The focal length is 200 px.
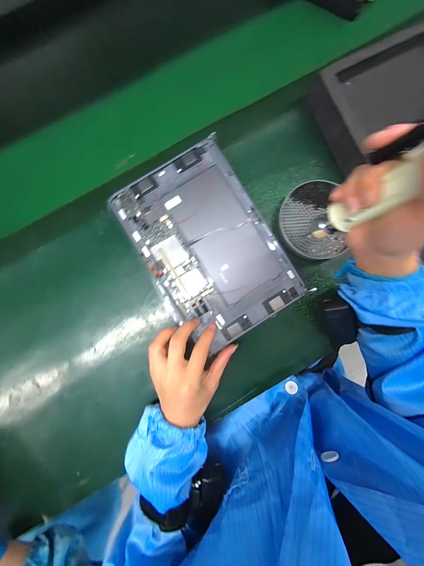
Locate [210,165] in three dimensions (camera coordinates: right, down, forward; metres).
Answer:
(-0.002, -0.165, 0.278)

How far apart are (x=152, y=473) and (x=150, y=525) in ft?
0.255

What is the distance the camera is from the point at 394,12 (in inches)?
13.06

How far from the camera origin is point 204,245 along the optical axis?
278 millimetres

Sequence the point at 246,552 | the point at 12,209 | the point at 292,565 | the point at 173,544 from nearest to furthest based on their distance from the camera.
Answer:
the point at 292,565 < the point at 246,552 < the point at 173,544 < the point at 12,209

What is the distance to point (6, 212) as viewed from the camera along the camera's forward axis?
1.212ft

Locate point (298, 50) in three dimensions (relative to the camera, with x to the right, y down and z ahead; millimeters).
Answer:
(169, -454, 388)

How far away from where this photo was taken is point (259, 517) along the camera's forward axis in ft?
0.602

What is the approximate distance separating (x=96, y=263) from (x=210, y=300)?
0.249 meters

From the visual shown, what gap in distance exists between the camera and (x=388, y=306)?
20.0 centimetres

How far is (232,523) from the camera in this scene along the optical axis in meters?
0.186

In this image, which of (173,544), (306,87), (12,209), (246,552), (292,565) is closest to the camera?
(292,565)

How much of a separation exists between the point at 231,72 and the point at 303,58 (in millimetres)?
146

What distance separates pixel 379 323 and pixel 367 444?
0.125 metres

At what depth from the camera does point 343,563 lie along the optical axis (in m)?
0.139

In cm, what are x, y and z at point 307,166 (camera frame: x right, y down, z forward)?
(14.9, -18.1, 30.9)

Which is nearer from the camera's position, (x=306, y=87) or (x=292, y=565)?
(x=292, y=565)

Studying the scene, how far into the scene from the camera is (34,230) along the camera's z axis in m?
0.290

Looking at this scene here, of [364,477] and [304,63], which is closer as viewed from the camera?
[364,477]

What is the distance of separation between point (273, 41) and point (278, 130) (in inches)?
9.98

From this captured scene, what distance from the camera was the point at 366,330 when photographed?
0.253m

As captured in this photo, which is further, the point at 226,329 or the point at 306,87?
the point at 306,87

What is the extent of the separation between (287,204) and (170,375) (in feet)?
0.933
